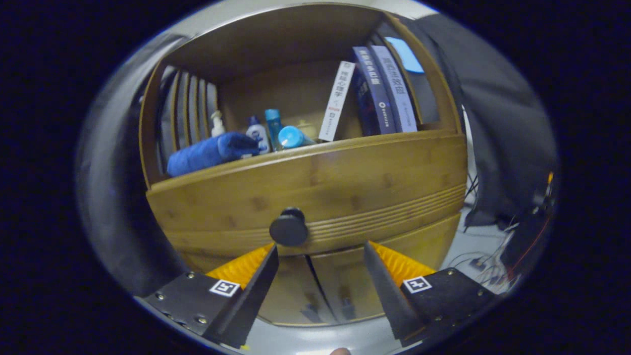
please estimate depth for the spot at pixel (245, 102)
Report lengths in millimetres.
484 mm from the camera.
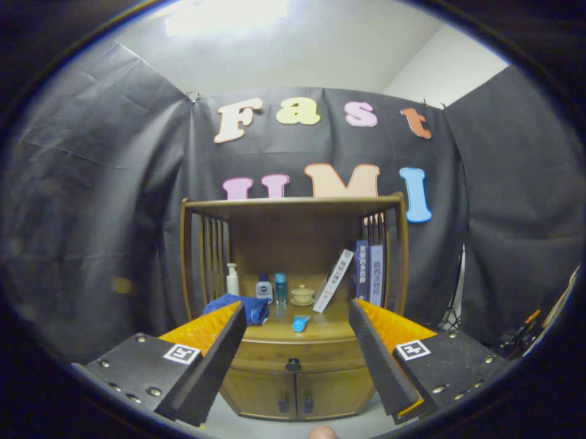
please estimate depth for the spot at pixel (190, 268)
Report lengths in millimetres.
455 mm from the camera.
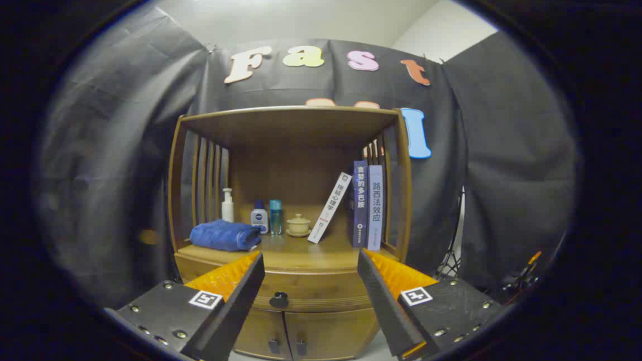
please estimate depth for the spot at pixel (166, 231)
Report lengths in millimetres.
570 mm from the camera.
